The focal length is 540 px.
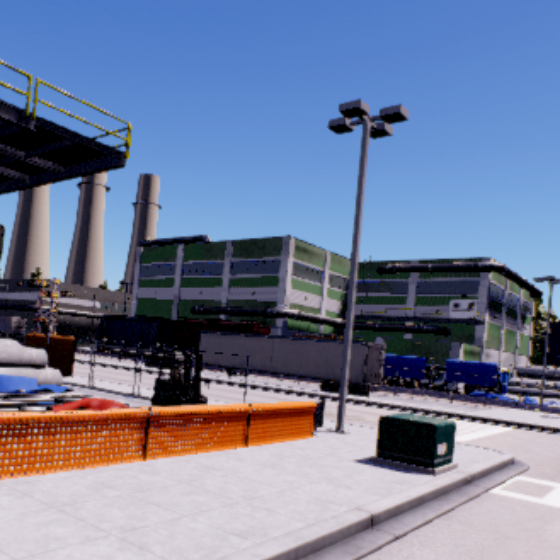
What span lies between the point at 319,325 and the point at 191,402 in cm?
4832

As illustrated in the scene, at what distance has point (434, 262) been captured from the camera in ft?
223

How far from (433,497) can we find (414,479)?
2.74ft

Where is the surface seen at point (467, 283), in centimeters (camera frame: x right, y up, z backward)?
(2093, -90, -6561)

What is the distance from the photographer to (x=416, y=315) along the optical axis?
68.0m

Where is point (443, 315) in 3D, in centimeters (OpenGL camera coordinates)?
(1864, -465, -6624)

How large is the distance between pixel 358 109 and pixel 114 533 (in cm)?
1457

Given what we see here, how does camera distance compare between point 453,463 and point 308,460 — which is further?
point 453,463

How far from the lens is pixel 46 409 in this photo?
1398cm

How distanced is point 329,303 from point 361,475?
187 feet

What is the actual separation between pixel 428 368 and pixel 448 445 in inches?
1800

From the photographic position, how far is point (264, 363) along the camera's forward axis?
134 ft

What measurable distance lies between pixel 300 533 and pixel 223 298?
57.6 meters

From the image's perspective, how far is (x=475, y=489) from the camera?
38.7 ft

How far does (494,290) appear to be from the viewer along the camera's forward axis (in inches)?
2657

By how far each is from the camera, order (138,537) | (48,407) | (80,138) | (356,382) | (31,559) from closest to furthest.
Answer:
(31,559) → (138,537) → (48,407) → (80,138) → (356,382)

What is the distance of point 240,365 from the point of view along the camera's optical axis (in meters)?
42.1

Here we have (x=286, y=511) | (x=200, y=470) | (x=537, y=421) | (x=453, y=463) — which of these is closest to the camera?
(x=286, y=511)

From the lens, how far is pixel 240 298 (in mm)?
62877

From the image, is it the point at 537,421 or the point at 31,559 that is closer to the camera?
the point at 31,559

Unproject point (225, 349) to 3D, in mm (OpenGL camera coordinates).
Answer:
(-4539, -5802, -43263)

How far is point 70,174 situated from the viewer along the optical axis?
17491 millimetres

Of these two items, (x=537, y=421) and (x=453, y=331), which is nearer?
(x=537, y=421)
